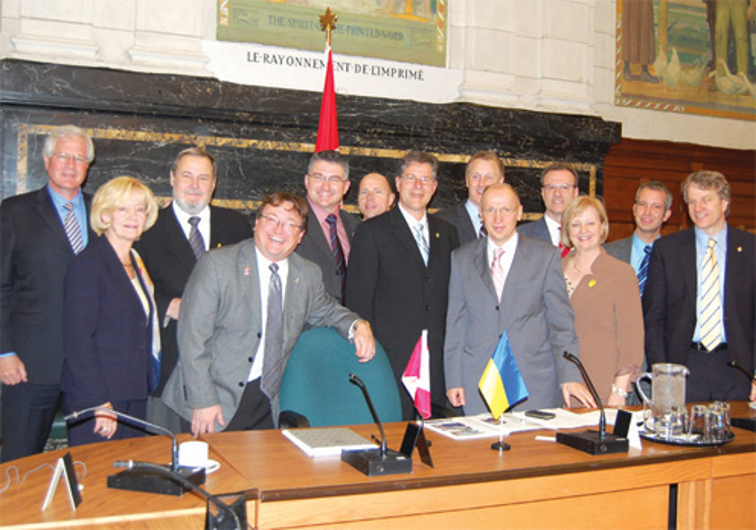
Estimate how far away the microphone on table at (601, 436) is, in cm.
251.4
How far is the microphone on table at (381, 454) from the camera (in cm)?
221.5
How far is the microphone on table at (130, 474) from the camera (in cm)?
202.0
